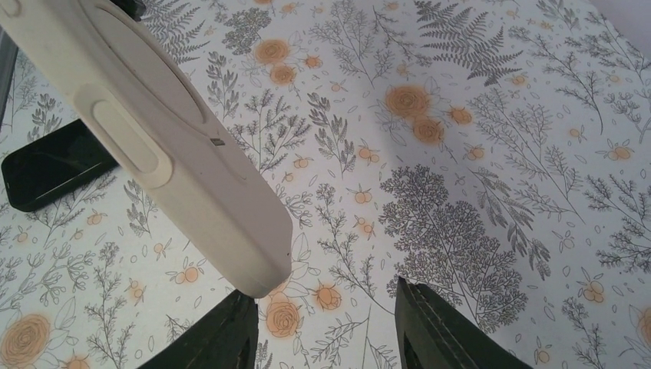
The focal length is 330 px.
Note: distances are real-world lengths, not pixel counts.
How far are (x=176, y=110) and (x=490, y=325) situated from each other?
260 mm

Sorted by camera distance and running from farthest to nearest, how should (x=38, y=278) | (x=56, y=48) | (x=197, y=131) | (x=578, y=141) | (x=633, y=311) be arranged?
(x=578, y=141)
(x=38, y=278)
(x=633, y=311)
(x=197, y=131)
(x=56, y=48)

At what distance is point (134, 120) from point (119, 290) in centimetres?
26.5

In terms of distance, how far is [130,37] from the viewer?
0.338ft

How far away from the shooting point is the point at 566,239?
0.273m

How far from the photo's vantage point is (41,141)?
341mm

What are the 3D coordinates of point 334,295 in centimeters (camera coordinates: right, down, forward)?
(0.6, 8.7, 26.6)

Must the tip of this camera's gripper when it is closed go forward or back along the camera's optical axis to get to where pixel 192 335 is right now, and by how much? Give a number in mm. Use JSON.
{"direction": "back", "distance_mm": 30}

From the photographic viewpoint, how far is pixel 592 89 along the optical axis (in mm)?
337

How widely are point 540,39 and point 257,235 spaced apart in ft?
1.396

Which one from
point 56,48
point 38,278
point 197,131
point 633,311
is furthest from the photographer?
point 38,278

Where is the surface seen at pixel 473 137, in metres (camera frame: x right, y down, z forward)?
(0.144, -0.049, 0.322)

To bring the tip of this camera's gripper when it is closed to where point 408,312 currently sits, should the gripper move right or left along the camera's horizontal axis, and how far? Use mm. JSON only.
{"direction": "right", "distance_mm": 20}

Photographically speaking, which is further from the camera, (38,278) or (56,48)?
(38,278)

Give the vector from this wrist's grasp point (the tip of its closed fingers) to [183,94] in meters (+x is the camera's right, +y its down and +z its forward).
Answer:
(-0.053, -0.067, 0.022)

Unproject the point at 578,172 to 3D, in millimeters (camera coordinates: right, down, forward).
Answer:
(230, -14, 298)

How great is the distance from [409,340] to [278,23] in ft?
1.361

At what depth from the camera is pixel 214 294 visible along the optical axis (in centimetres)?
27.3

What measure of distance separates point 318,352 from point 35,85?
45.0 cm

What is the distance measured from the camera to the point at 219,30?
0.416 m

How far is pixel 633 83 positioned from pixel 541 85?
9.1cm

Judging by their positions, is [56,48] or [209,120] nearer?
[56,48]

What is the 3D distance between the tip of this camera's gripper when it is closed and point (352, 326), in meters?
0.177

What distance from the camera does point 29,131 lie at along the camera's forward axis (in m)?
0.364

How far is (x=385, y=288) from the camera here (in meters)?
0.266

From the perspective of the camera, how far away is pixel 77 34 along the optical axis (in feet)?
0.240

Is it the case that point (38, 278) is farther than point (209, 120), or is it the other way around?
point (38, 278)
